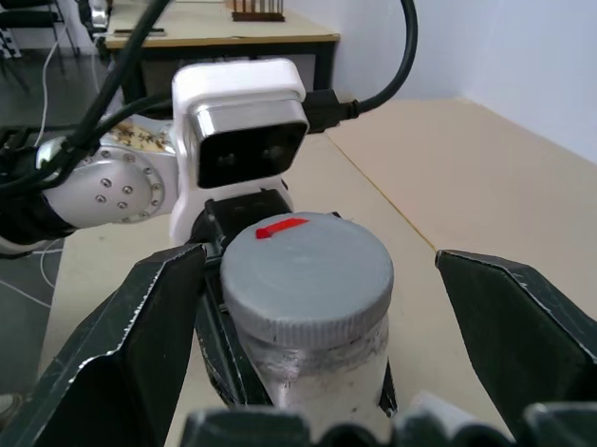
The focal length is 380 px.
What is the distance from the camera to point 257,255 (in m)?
0.101

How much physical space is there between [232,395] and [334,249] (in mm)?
54

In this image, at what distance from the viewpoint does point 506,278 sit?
2.93 inches

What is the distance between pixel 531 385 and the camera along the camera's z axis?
6.8cm

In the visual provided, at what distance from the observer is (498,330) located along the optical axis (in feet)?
0.251

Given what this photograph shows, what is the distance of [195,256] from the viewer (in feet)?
0.295

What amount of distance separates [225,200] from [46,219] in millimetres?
139

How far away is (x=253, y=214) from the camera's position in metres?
0.162

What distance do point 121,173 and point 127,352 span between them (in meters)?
0.180

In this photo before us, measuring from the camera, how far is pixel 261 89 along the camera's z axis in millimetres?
129

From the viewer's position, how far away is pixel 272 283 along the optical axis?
0.298ft

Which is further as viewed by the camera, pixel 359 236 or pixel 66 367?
pixel 359 236

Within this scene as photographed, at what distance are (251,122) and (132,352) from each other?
8.9 cm

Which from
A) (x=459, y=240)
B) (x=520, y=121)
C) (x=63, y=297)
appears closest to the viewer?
(x=63, y=297)

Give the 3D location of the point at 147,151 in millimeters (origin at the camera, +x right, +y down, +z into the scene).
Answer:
(-88, -42, 216)

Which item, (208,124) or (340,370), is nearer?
(340,370)

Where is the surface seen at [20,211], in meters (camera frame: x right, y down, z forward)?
(-0.168, -0.007, 0.222)

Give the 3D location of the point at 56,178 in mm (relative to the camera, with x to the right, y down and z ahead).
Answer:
(-122, -23, 185)

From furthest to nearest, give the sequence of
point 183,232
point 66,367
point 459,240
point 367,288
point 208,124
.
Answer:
point 459,240 → point 183,232 → point 208,124 → point 367,288 → point 66,367

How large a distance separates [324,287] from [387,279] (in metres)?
0.017

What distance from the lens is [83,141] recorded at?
158 mm

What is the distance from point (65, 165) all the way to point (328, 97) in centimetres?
12.8

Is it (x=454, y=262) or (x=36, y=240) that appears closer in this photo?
(x=454, y=262)
